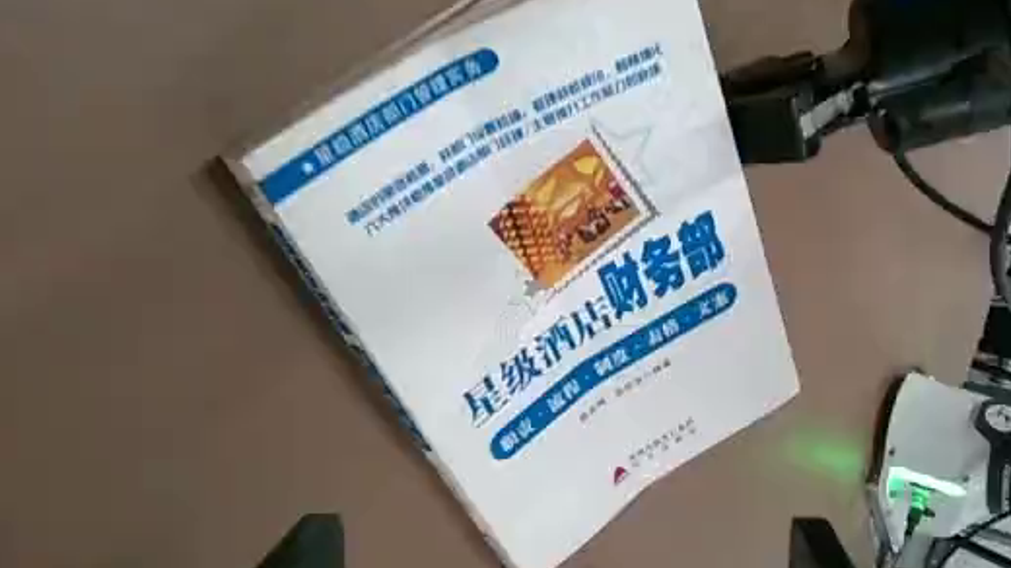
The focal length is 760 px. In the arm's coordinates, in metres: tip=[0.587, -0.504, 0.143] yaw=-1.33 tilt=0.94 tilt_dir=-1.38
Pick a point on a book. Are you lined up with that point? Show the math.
Book: pixel (512, 209)
Going straight down, the gripper lands at: (235, 400)
Offset right in the picture ≈ 0.089 m
Offset up in the picture ≈ 0.056 m
Picture right, in the arm's axes = (cos(yaw), sin(yaw)) = (cos(-1.33), sin(-1.33)) = (0.238, -0.971)
Picture up, in the arm's axes = (-sin(yaw), cos(yaw)) = (0.971, 0.238)
Move = offset right × picture right + offset up × picture up = 0.089 × (0.238, -0.971) + 0.056 × (0.971, 0.238) = (0.076, -0.073) m
New position = tip + move = (0.587, -0.504) + (0.076, -0.073) = (0.663, -0.577) m
Distance to move = √(0.076² + (-0.073)²) = 0.105 m
Lined up (within 0.02 m)? 0.105 ≥ 0.02, so no
